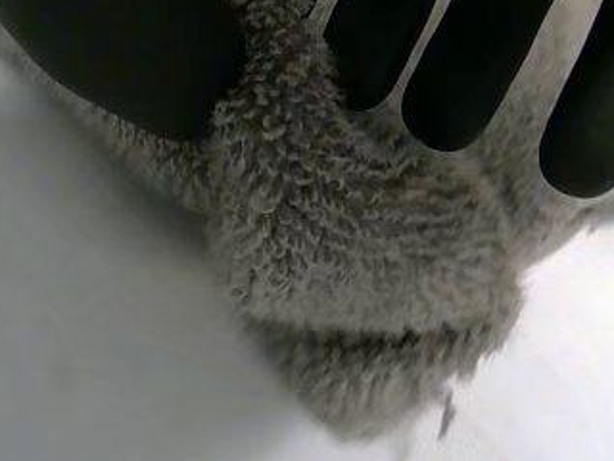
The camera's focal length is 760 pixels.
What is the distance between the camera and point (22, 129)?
13.6 cm.
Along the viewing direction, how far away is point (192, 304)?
13.5 cm.
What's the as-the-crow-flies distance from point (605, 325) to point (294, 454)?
10.6 cm.
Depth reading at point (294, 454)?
13.2 cm.
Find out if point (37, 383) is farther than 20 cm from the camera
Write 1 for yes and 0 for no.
0
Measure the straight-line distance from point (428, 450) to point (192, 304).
5.3 cm.
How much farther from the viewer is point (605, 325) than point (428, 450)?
5.2 cm.
